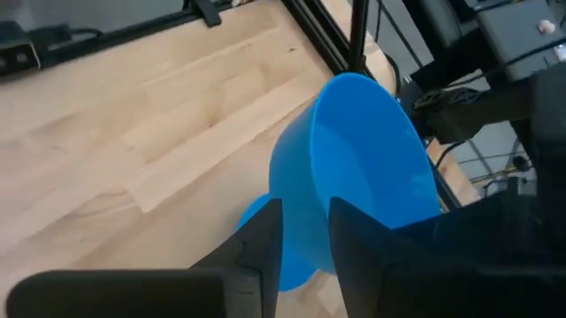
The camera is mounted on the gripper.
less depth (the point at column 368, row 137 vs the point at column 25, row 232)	the point at column 368, row 137
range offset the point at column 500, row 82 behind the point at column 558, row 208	56.4 cm
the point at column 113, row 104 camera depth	34.1 cm
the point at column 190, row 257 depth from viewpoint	33.6 cm
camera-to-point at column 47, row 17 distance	29.9 cm
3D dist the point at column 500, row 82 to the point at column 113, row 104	78.7 cm
